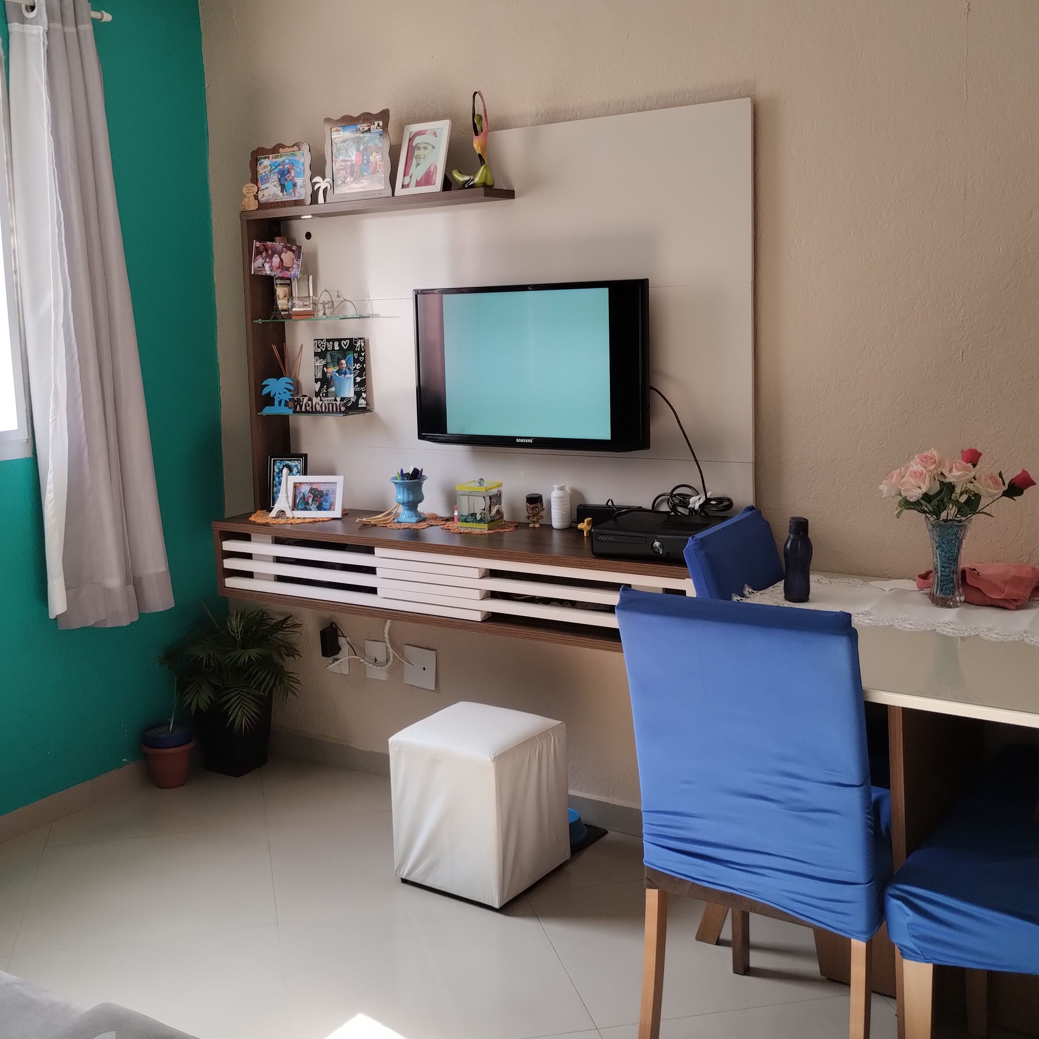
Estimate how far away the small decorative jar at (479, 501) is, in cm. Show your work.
Endpoints: (481, 477), (481, 530)
Physical size ~ 14.5 cm
Size in pixels = 530 - 477 = 53 px
Focal length ~ 1250 px
Distance = focal length * physical size / size in pixels = 1250 * 14.5 / 53 = 342.0 cm
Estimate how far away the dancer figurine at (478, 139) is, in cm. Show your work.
Endpoints: (475, 91), (485, 187)
Physical size ~ 25.8 cm
Size in pixels = sqrt((485 - 475)**2 + (187 - 91)**2) = 97 px
Distance = focal length * physical size / size in pixels = 1250 * 25.8 / 97 = 332.5 cm
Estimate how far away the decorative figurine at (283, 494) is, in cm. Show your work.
Endpoints: (286, 467), (281, 514)
Physical size ~ 14.0 cm
Size in pixels = sqrt((286 - 281)**2 + (514 - 467)**2) = 47 px
Distance = focal length * physical size / size in pixels = 1250 * 14.0 / 47 = 372.3 cm
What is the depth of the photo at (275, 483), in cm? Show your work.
Endpoints: (272, 455), (272, 511)
Physical size ~ 17.2 cm
Size in pixels = 511 - 455 = 56 px
Distance = focal length * physical size / size in pixels = 1250 * 17.2 / 56 = 383.9 cm
